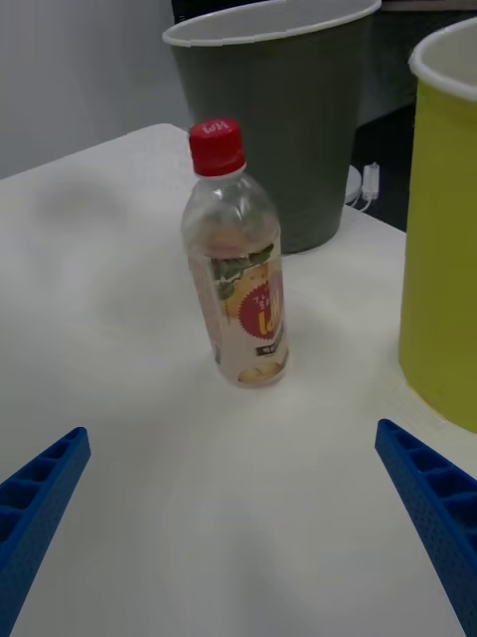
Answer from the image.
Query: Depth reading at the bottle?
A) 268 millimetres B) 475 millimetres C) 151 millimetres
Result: A
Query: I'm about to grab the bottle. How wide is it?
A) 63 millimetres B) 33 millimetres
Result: A
